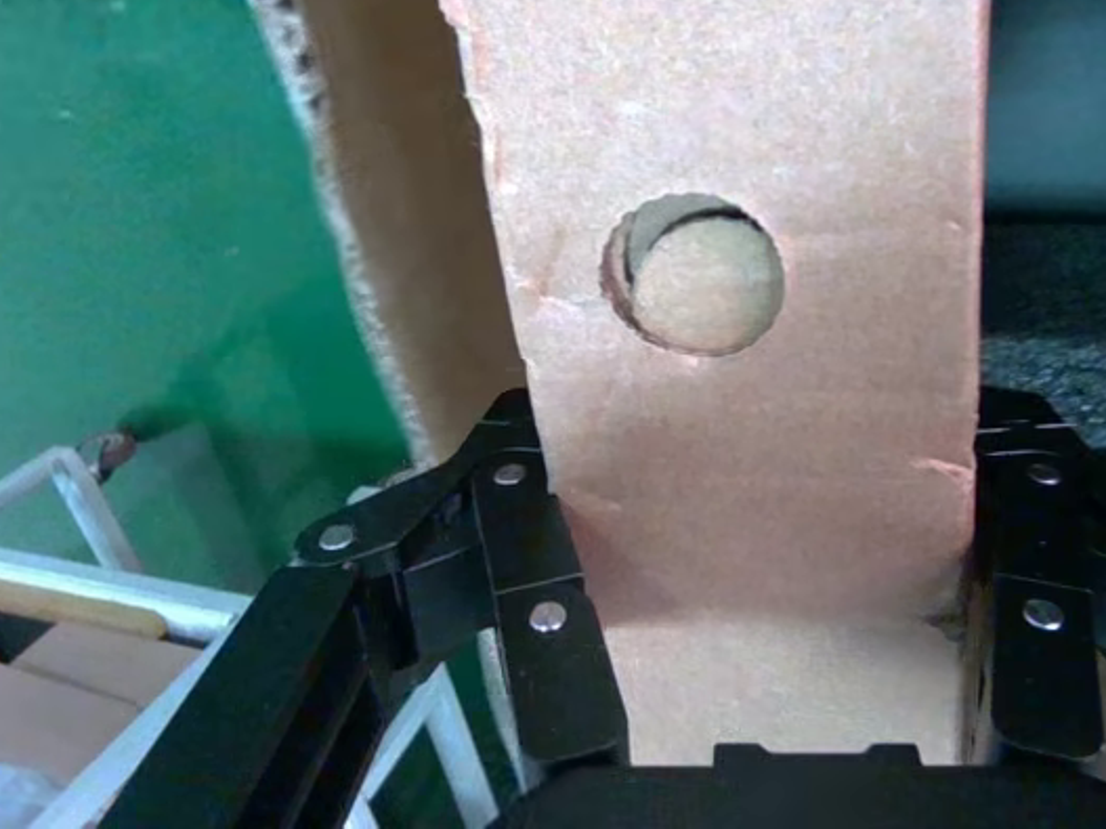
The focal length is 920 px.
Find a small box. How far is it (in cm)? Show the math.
Position in the image: (19, 718)
Edges: (13, 764), (40, 676)
Apparent size = sqrt((40 - 13)^2 + (764 - 676)^2) = 92 px
Actual size: about 10.3 cm
Distance = focal length * actual size / apparent size = 920 * 10.3 / 92 = 103.0 cm
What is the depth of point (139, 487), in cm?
156.3
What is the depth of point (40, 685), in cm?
105.1
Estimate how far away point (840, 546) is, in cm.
12.1
